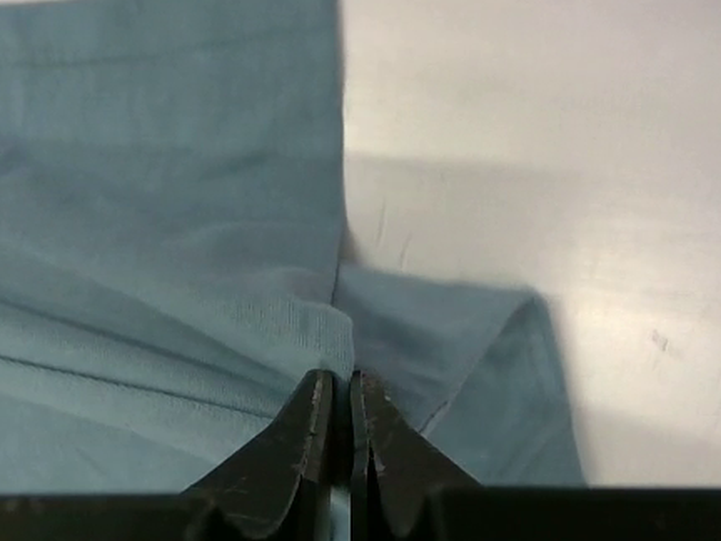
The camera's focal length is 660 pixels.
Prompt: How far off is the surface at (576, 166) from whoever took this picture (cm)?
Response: 21.5 centimetres

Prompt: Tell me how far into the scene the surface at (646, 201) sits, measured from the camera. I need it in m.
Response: 0.212 metres

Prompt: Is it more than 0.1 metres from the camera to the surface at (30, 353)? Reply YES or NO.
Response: YES

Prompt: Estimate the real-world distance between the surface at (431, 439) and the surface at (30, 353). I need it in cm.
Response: 14.6 centimetres

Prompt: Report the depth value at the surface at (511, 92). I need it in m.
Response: 0.217 metres

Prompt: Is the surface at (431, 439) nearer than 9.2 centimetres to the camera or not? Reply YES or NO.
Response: NO

